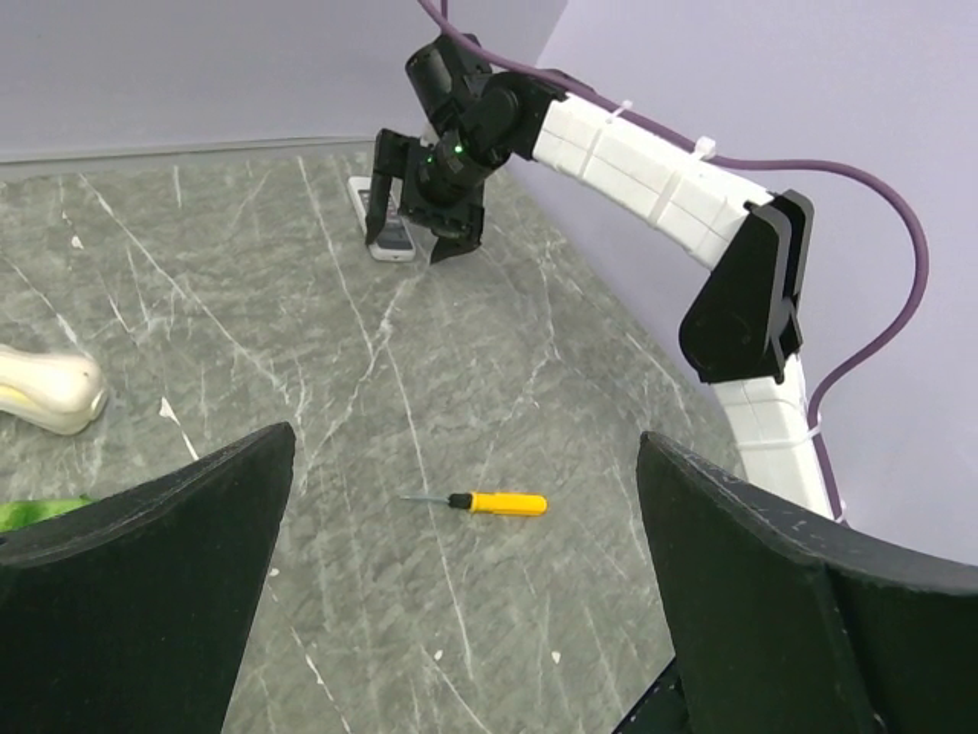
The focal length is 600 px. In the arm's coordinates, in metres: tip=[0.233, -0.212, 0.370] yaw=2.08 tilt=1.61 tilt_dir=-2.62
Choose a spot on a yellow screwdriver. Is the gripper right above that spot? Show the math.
Yellow screwdriver: pixel (500, 503)
Spot straight below the gripper: (251, 721)
Error right in the image: about 0.171 m
Error up in the image: about 0.192 m
Image right, in the arm's axes = (cos(yaw), sin(yaw)) = (cos(2.08), sin(2.08)) = (-0.487, 0.873)
Image up, in the arm's axes = (-sin(yaw), cos(yaw)) = (-0.873, -0.487)
Move = error right * image right + error up * image up = 0.171 * (-0.487, 0.873) + 0.192 * (-0.873, -0.487) = (-0.251, 0.056) m
Goal = tip + move = (0.233, -0.212) + (-0.251, 0.056) = (-0.018, -0.156) m
Distance to move = sqrt((-0.251)^2 + 0.056^2) = 0.257 m
Lined up (within 0.02 m)? 0.257 >= 0.02, so no
